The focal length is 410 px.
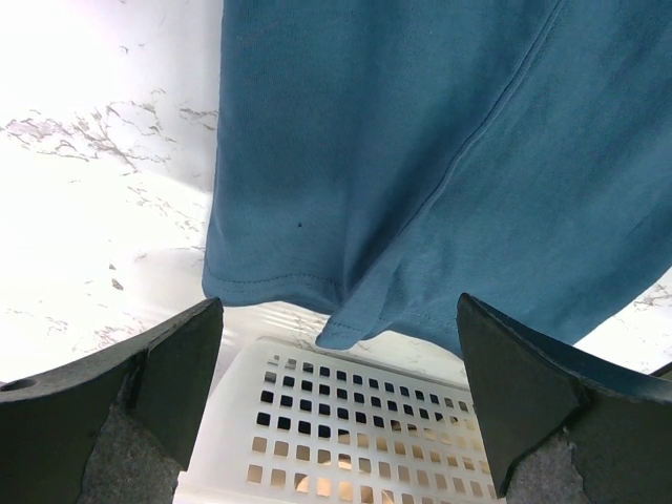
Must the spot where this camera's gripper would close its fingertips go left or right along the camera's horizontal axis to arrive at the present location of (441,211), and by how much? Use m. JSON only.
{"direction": "right", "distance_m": 0.045}

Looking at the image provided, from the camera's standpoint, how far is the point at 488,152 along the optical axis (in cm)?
16.0

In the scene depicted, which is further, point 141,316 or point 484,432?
point 141,316

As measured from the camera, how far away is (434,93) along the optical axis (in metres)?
0.143

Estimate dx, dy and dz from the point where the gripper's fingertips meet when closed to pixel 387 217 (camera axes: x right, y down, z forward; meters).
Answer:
(0.021, -0.034, 0.026)

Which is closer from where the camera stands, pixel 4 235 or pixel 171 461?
pixel 171 461

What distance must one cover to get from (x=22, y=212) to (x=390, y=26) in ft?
0.648

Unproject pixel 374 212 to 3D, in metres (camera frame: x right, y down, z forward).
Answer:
(0.014, -0.017, 0.174)

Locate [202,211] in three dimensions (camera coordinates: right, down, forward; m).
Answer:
(-0.067, -0.020, 0.195)

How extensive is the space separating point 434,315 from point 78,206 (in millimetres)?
190

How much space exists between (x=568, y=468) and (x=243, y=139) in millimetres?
136

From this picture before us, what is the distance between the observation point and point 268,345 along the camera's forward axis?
0.249 meters

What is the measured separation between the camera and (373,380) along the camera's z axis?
0.253 meters

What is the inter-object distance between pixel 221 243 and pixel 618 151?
0.164 m

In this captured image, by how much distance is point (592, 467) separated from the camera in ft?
0.226

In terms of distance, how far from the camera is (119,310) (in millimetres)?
254

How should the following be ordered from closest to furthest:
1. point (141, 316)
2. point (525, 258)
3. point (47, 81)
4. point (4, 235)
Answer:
point (47, 81)
point (525, 258)
point (4, 235)
point (141, 316)

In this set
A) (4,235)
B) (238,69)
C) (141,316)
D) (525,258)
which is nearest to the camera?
(238,69)

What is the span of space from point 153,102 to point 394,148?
0.312 feet

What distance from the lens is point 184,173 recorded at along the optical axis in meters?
0.181

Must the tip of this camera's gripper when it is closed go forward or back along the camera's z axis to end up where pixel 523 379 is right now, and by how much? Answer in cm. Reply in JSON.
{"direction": "back", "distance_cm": 5.5}

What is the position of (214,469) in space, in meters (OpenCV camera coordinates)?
(-0.054, 0.091, 0.172)

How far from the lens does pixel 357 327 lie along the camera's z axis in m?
0.193

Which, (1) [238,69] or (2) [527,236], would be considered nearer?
(1) [238,69]

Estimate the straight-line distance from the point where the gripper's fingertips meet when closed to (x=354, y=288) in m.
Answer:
0.036

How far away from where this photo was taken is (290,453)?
0.192 m

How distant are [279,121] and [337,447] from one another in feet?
0.509
